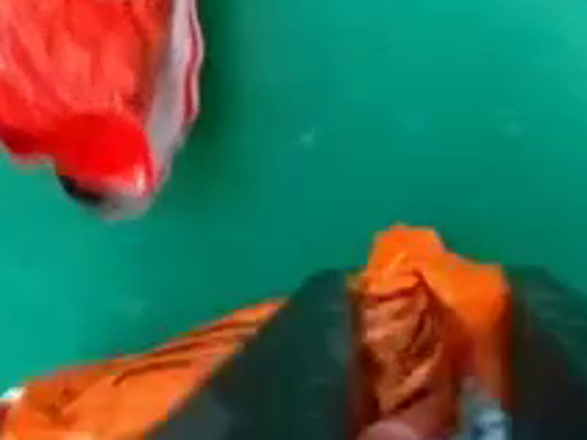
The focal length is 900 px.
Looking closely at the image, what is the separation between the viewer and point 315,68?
11.8 cm

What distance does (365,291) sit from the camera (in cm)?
10.2

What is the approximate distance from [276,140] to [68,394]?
41 millimetres

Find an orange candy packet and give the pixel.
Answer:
(151, 394)

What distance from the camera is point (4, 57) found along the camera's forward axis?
10.4 centimetres

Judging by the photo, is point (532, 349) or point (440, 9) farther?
point (440, 9)

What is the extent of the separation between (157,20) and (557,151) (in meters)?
0.05

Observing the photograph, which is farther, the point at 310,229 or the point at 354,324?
the point at 310,229

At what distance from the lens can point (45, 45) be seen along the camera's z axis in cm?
10.2

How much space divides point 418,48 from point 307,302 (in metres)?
0.04

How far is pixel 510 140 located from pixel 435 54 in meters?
0.01

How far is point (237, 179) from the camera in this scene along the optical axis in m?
0.12

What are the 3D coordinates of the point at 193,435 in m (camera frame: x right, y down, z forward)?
(-0.007, 0.015, 0.067)

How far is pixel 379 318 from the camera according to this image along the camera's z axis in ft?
0.32

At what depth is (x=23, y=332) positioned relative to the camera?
129 millimetres

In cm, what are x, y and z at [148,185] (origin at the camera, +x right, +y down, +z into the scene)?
(-1.6, -0.4, 10.3)

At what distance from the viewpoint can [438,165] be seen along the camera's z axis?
11.6cm
